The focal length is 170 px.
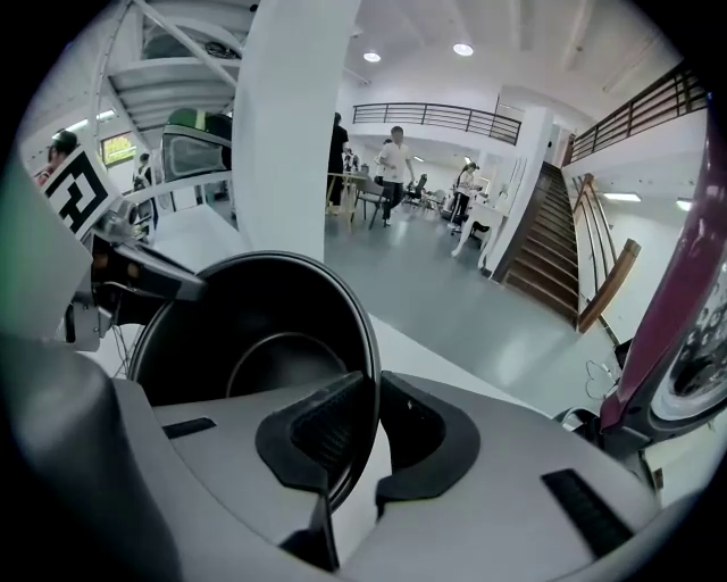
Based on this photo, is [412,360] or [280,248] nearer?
[412,360]

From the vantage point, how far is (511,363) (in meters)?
1.023

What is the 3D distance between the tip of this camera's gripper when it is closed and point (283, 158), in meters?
0.551

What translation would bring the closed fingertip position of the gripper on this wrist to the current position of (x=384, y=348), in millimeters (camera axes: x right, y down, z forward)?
(30, 65, 218)

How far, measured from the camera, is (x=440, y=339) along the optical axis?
45.29 inches

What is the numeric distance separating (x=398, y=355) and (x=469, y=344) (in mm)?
1096

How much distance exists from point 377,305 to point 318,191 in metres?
0.967

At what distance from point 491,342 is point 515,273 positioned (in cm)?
123.4

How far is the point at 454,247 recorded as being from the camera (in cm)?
254.2

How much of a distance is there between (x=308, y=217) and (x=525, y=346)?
1.825 metres

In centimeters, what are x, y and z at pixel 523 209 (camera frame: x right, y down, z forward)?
(158.1, -83.2, 134.9)

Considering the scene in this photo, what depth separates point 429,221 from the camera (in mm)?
3513

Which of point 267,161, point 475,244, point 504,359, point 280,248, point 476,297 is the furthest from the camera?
point 475,244

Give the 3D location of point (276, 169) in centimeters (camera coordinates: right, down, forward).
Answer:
(-26.8, -33.1, 38.1)

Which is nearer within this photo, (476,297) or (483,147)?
(476,297)

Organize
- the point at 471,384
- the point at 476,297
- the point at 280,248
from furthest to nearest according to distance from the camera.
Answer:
1. the point at 476,297
2. the point at 280,248
3. the point at 471,384

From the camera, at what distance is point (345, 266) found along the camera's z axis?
1.679m

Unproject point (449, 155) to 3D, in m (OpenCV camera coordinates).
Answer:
(2.323, -4.066, 4.145)

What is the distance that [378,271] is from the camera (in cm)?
170.2

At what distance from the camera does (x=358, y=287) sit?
4.834 feet

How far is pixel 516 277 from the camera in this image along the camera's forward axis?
1.767 m

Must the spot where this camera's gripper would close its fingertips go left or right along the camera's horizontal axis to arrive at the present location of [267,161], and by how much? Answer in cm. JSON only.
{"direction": "left", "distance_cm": 27.5}

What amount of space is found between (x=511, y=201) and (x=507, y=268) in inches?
33.73

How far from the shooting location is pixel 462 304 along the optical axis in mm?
1482

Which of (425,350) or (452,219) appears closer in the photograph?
(425,350)

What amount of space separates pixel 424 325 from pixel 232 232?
5.082 ft

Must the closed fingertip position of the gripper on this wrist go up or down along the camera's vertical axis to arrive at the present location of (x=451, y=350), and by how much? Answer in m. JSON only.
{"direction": "down", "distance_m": 0.378}
